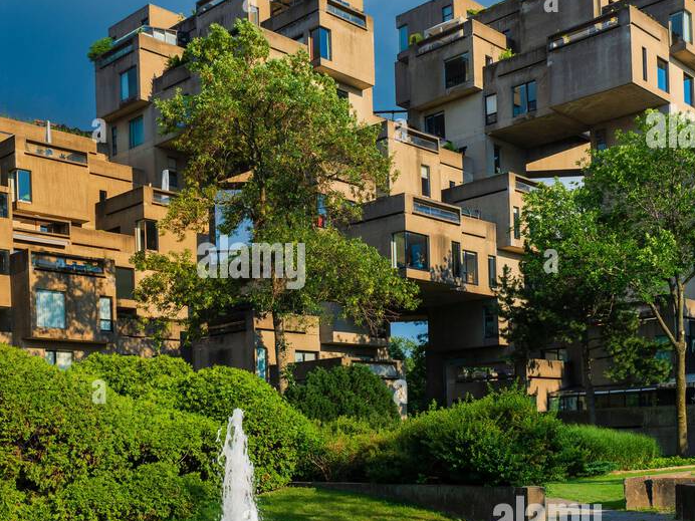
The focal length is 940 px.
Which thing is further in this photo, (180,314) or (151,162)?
(151,162)

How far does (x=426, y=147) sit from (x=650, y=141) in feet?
54.8

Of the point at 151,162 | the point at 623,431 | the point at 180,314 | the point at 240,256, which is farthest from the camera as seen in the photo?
the point at 151,162

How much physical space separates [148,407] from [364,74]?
38.9 metres

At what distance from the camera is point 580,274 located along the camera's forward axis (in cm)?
4108

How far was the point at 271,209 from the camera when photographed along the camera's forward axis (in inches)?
1269

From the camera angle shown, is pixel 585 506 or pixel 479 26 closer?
pixel 585 506

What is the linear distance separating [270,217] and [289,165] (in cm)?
185

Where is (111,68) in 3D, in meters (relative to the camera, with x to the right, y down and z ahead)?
(-14.40, -11.73, 57.22)

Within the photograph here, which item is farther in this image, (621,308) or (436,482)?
(621,308)

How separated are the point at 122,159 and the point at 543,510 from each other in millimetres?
43438

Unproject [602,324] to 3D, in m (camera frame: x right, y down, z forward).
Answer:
(11.63, 3.00, 44.86)

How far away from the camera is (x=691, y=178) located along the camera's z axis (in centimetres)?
4160

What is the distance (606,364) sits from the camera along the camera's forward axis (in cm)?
5090

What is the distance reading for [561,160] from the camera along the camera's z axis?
62.3 metres

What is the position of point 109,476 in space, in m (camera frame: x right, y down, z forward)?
(-4.91, 4.46, 18.99)

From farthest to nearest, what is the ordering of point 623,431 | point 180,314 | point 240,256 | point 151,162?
point 151,162, point 180,314, point 623,431, point 240,256

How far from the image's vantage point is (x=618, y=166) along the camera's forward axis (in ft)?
134

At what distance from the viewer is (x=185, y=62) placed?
5157 cm

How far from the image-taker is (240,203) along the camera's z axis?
32.7m

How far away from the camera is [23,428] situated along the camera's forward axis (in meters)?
17.5

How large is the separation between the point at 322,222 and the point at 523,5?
109 ft

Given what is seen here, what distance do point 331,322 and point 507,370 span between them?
10084 mm
